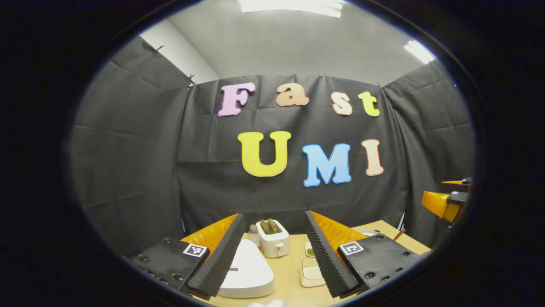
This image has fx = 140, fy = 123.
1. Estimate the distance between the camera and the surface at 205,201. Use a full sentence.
The camera depth at the surface at 205,201 is 88.2 cm.
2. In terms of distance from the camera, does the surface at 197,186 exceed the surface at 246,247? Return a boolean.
true
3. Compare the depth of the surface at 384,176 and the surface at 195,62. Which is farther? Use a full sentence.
Of the surface at 384,176 and the surface at 195,62, the one sitting further away is the surface at 195,62.
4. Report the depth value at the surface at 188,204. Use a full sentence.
The distance between the lens and the surface at 188,204 is 87.2 cm.
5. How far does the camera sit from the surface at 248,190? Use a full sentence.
The surface at 248,190 is at a depth of 89.8 cm.
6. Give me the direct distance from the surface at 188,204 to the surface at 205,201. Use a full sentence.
A string stretched from the surface at 188,204 to the surface at 205,201 would measure 18.2 cm.
